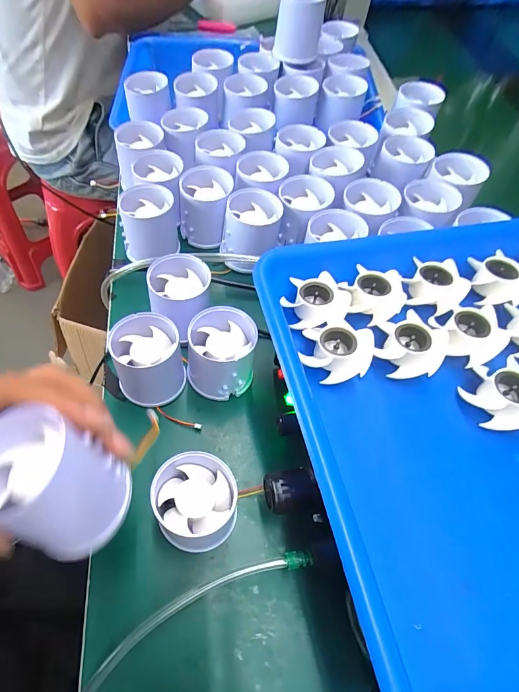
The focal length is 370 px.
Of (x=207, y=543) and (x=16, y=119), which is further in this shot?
(x=16, y=119)

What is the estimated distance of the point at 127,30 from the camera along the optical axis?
68.2cm

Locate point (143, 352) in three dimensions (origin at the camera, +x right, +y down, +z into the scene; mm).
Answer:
(-93, 10, 280)

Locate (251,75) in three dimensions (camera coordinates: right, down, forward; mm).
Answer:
(-20, -308, 527)

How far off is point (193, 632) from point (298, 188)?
39.3 cm

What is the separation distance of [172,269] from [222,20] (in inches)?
23.75

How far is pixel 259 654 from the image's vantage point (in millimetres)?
191

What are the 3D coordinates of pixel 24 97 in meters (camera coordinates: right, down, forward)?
(-0.464, -0.456, 0.769)

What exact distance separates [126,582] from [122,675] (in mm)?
55

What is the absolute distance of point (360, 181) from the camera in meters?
0.409

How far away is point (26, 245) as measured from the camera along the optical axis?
1.239 metres

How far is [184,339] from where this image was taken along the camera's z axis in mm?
326

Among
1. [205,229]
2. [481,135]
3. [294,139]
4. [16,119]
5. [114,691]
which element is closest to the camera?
[114,691]

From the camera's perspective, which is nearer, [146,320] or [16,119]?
[146,320]

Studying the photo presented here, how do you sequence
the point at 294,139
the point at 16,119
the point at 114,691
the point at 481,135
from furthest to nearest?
the point at 481,135, the point at 16,119, the point at 294,139, the point at 114,691

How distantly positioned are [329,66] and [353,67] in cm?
2.9

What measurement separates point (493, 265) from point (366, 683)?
28.6 cm

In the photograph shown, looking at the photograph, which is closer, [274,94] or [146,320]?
[146,320]

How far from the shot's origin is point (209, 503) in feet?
0.686

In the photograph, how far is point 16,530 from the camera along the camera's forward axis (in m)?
0.136

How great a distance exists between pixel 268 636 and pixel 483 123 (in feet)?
5.104

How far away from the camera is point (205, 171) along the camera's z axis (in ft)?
1.323

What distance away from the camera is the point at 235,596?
209 mm
